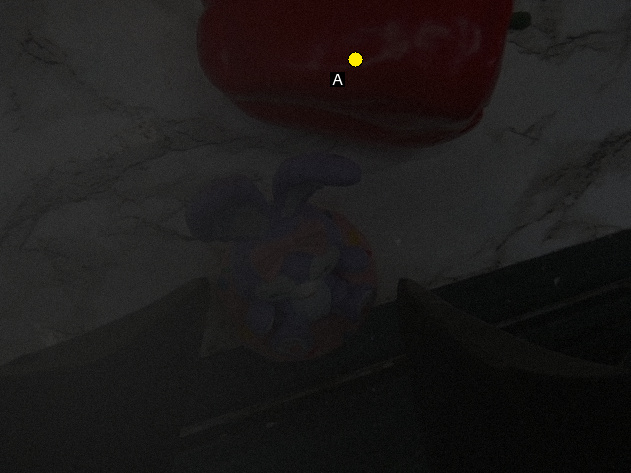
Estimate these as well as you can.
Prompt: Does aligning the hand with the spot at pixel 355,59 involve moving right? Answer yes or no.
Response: Yes.

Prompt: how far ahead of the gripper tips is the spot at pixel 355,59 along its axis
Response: In the pointing direction, the distance still to close between the jaws and the spot at pixel 355,59 is 1.4 centimetres.

